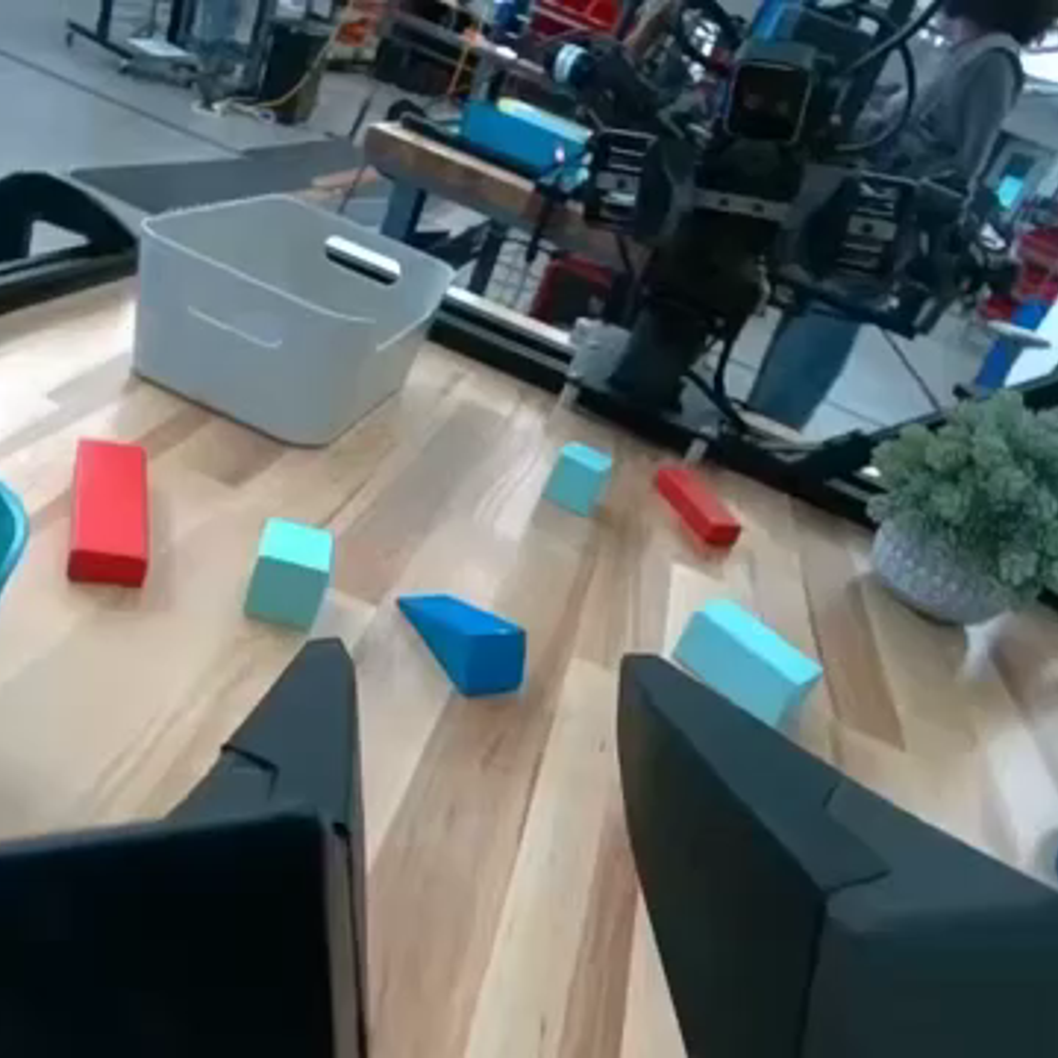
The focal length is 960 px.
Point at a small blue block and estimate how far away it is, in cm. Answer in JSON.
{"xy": [480, 645], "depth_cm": 39.2}
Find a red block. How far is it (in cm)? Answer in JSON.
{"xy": [709, 518], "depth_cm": 61.4}
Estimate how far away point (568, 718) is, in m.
0.406
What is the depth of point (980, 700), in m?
0.556
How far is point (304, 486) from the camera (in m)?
0.493
